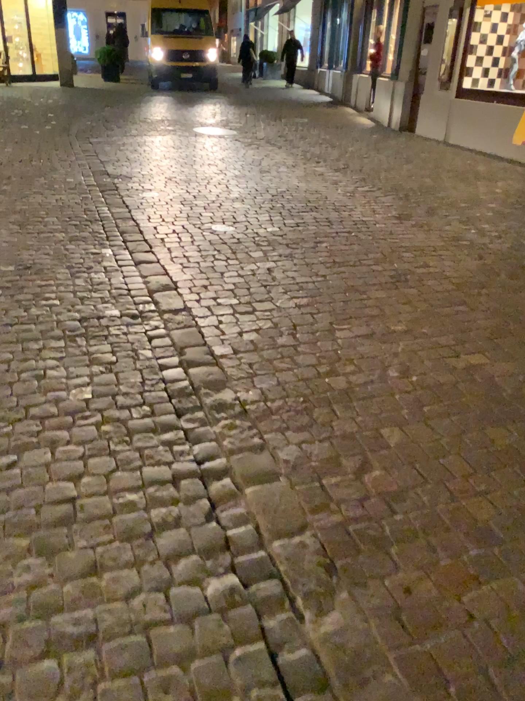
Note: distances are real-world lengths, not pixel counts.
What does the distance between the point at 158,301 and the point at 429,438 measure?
5.57 ft

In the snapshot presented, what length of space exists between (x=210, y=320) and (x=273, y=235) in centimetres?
162

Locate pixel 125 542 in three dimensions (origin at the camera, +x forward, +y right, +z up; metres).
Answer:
(1.65, -0.39, -0.57)

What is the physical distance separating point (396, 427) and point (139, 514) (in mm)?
1031

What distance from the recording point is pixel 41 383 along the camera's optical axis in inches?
93.7

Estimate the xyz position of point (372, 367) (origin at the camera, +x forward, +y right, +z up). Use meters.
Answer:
(2.64, 0.50, -0.11)

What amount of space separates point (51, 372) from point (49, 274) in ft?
4.10

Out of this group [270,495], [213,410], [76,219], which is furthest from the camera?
[76,219]

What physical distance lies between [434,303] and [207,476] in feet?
6.45

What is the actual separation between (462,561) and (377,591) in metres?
0.28

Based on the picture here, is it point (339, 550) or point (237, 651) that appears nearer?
point (237, 651)

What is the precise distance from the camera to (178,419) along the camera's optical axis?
7.32ft

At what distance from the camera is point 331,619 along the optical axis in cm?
148

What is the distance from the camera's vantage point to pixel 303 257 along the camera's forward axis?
13.2ft

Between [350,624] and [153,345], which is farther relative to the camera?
[153,345]

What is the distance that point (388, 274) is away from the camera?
149 inches

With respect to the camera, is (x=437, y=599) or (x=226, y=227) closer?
(x=437, y=599)

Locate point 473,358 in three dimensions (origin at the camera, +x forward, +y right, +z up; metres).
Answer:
(2.75, 1.01, -0.08)

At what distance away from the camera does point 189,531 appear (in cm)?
172

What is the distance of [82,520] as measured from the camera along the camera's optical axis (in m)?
1.72

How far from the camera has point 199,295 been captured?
3.32 metres

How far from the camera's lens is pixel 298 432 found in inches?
86.1

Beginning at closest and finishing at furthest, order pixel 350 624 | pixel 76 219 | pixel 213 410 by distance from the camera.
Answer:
pixel 350 624 < pixel 213 410 < pixel 76 219
